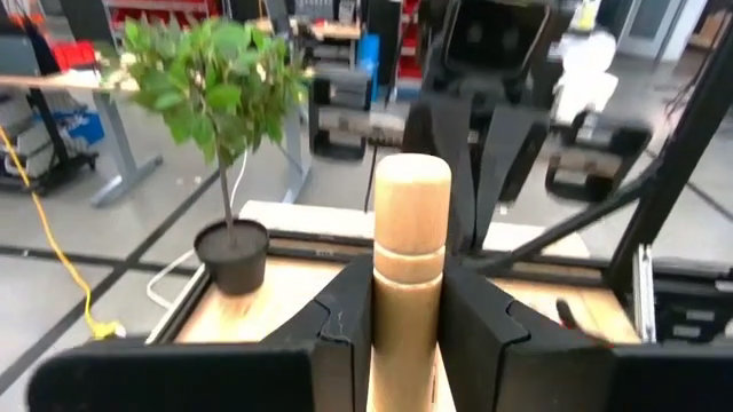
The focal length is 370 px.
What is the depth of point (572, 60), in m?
3.484
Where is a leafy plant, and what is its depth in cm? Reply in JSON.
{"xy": [218, 74], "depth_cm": 43.3}
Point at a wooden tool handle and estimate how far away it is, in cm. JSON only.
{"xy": [414, 175], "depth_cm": 7.8}
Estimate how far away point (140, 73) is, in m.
0.421
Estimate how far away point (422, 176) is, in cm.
7.8
